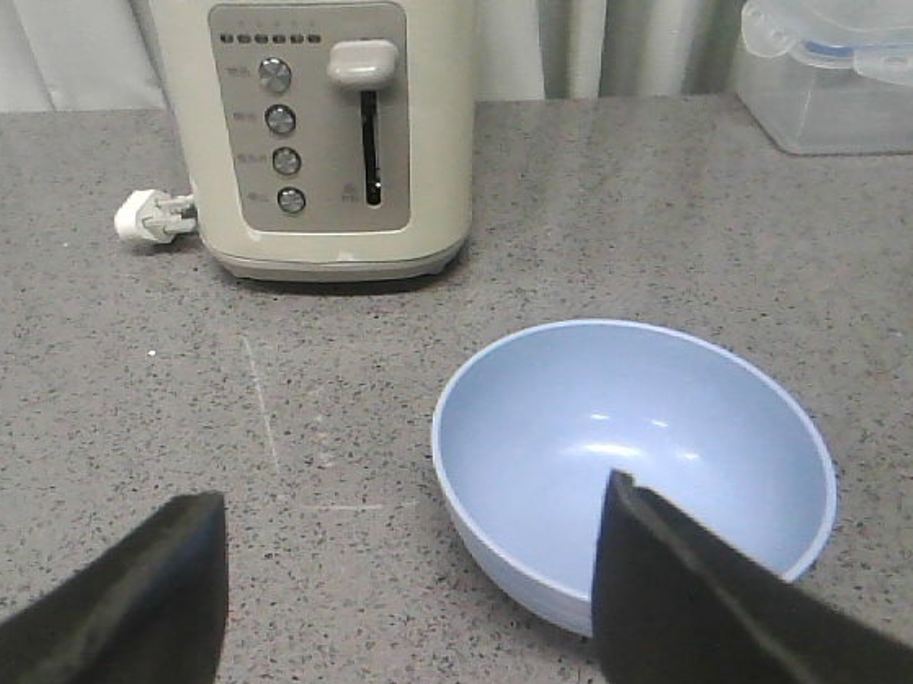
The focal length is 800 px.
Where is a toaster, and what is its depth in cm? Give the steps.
Location: (325, 113)
Edge pixels: (180, 140), (471, 140)
Apparent size = 471 - 180 = 291 px
Real size ~ 13.8 cm
Depth = focal length * real size / apparent size = 800 * 13.8 / 291 = 37.9 cm
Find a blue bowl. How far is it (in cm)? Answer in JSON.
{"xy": [561, 404], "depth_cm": 33.3}
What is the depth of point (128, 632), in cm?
8.0
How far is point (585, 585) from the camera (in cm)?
29.3
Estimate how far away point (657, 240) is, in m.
0.469
